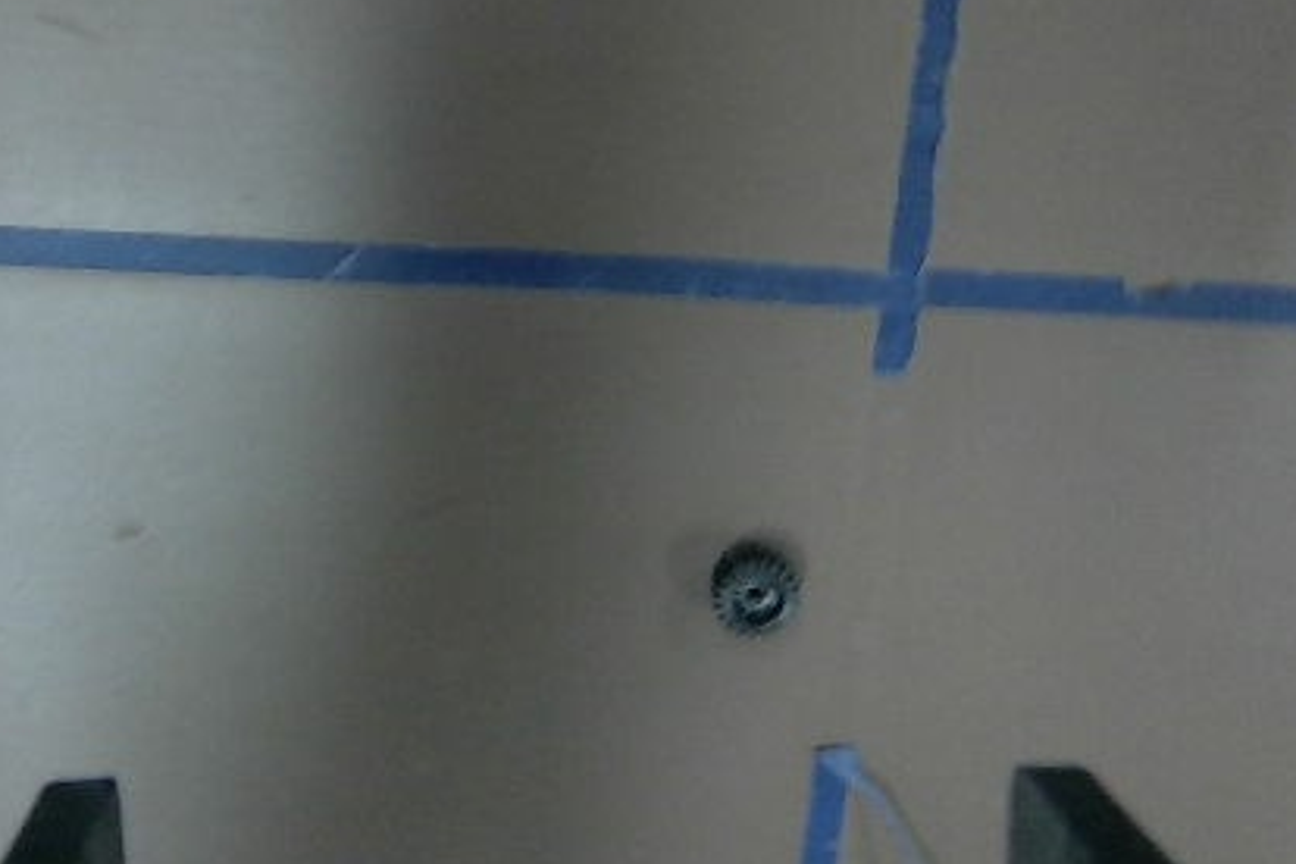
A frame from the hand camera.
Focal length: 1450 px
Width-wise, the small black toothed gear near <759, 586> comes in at two centimetres.
